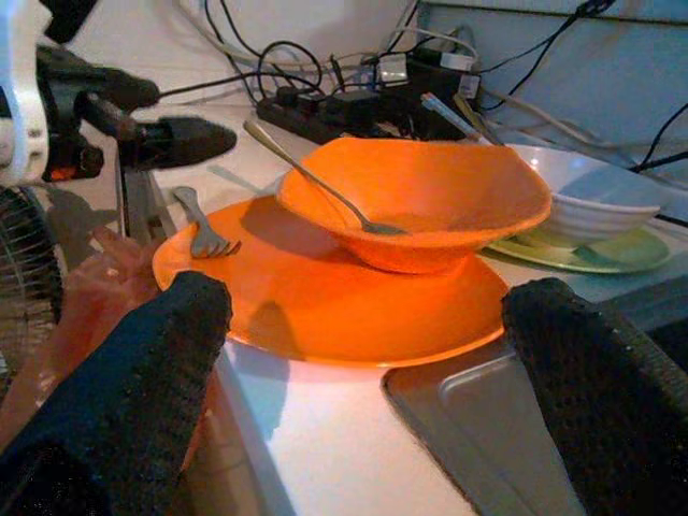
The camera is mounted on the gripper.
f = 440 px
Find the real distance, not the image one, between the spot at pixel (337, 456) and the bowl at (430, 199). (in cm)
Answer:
22.9
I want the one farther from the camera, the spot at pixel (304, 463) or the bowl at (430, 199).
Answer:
bowl at (430, 199)
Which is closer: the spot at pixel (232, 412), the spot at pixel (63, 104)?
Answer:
spot at pixel (63, 104)
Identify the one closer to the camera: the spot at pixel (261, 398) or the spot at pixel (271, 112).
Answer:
spot at pixel (261, 398)
